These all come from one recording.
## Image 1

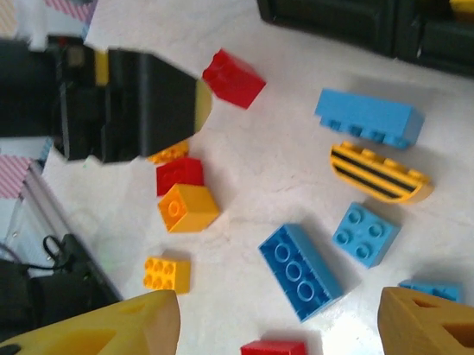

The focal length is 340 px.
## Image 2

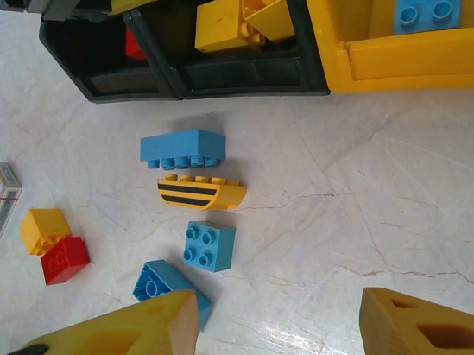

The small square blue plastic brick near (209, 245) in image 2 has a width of 3.5 cm.
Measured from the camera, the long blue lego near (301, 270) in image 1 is 24.1 cm away.
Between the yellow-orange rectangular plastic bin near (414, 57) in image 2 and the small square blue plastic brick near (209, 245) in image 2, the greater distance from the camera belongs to the small square blue plastic brick.
